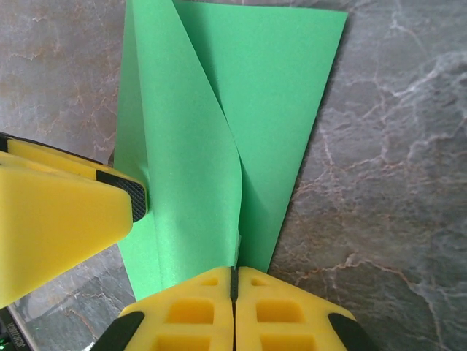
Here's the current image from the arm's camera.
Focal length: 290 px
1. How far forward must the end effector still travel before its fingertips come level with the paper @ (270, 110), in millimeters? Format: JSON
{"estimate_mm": 10}
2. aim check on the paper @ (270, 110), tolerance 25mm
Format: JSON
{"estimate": false}
